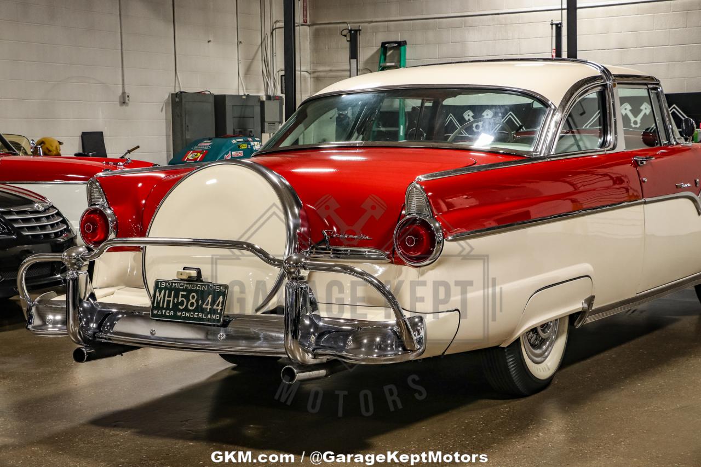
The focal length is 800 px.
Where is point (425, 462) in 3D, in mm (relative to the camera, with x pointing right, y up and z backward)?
(293, -890, -3129)

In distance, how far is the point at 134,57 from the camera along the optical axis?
14.2m

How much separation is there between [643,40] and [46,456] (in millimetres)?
13672

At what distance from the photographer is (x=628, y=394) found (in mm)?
3945

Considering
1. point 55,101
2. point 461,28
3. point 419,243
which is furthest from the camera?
point 461,28

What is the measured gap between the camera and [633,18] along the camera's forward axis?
14484 millimetres

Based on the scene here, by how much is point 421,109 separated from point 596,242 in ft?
3.71

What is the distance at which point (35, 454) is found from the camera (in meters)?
3.28

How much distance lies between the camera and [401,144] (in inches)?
157

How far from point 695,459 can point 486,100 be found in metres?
1.93

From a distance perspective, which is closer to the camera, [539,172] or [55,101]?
[539,172]

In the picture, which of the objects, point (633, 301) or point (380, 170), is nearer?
point (380, 170)

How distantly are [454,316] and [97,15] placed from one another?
39.6ft

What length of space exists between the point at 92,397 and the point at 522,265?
7.39ft

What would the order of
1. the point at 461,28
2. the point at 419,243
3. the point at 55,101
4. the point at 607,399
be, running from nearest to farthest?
the point at 419,243
the point at 607,399
the point at 55,101
the point at 461,28

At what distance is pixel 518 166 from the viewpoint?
3.46 m

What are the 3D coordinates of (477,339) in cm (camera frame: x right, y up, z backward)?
(51, -43, -325)

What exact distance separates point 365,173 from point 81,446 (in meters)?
1.65

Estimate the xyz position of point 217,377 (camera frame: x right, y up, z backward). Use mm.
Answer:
(-724, -781, -4367)

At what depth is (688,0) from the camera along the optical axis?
14.0 meters

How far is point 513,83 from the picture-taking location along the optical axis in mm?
4086

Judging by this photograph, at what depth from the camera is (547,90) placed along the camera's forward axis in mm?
4043

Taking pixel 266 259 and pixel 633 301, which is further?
pixel 633 301
